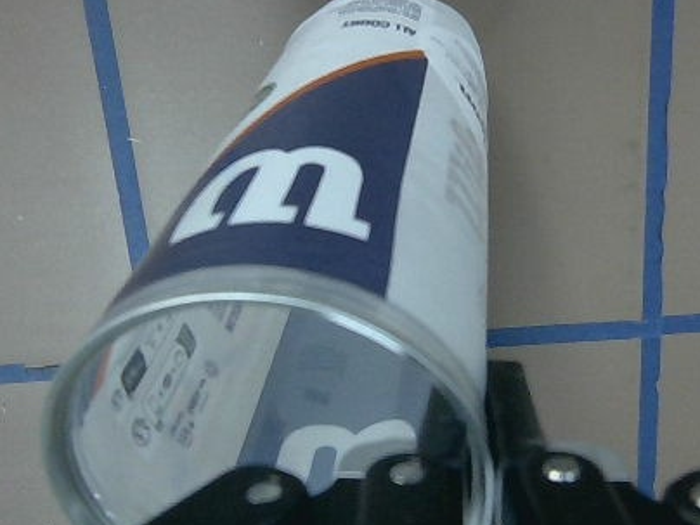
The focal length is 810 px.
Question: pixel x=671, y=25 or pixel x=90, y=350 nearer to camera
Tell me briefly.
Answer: Between pixel x=671, y=25 and pixel x=90, y=350, the lens is nearest to pixel x=90, y=350.

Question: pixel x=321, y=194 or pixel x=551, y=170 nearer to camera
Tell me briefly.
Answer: Between pixel x=321, y=194 and pixel x=551, y=170, the lens is nearest to pixel x=321, y=194.

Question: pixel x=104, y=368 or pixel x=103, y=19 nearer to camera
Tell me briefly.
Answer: Between pixel x=104, y=368 and pixel x=103, y=19, the lens is nearest to pixel x=104, y=368.

